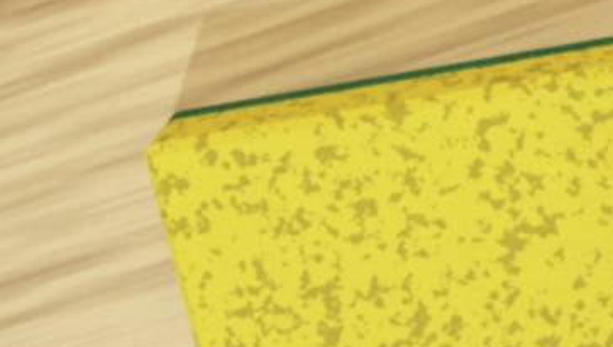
Between pixel (122,222) and the sponge at (419,231), what's closest to the camera?
Answer: the sponge at (419,231)
If you stretched a string from the sponge at (419,231) straight to pixel (524,280), how long would it be?
Answer: 2.5 cm
How far from the camera would you say pixel (315,49) is?
Answer: 24.0 cm
how far between pixel (315,49) and pixel (332,341)
Answer: 6.3 cm
Give the depth of pixel (171,212) relative to the camera.
Answer: 23.0 cm
